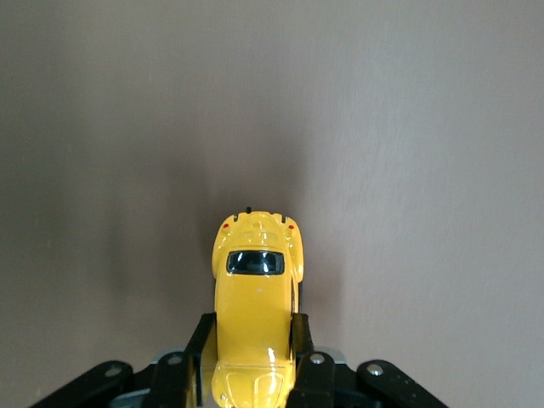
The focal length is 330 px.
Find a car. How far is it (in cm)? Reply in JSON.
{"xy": [257, 258], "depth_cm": 14.9}
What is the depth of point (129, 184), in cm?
17.6
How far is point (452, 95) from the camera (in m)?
0.162
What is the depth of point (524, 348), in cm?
17.4
